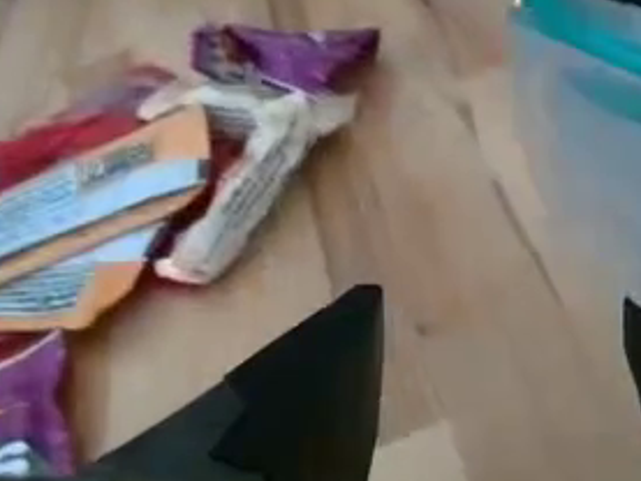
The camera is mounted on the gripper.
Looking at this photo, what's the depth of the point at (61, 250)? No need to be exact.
11 inches

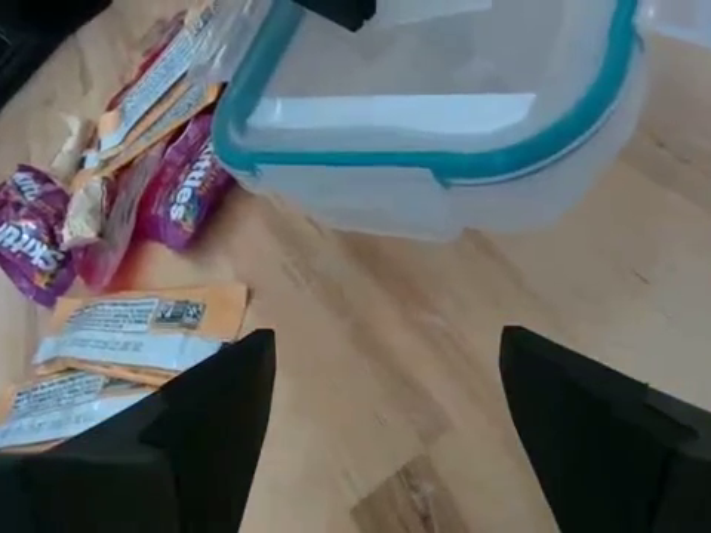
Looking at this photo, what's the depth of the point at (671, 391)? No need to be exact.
5 inches

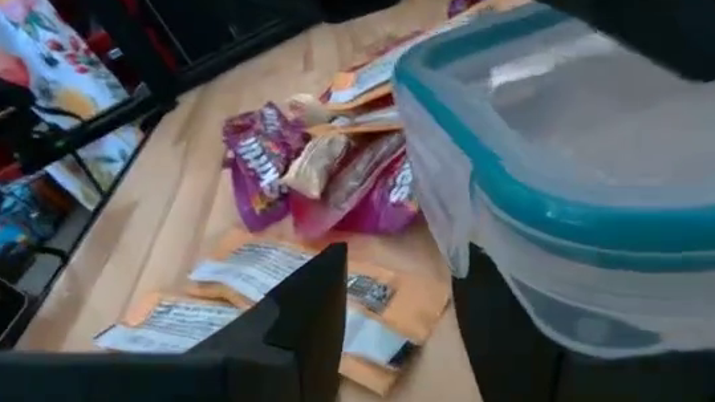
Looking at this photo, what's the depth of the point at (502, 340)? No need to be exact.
3 inches

